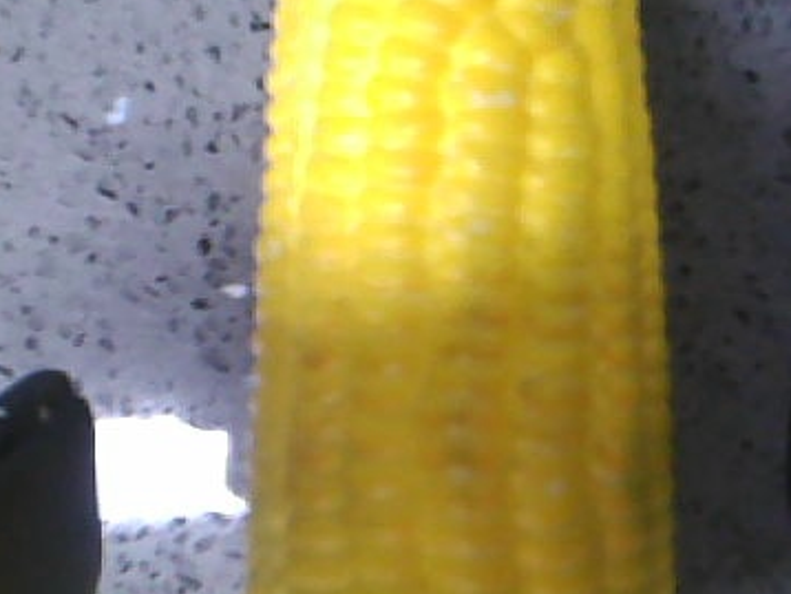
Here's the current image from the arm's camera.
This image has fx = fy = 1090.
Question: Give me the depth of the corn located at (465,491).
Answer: 4.2 inches

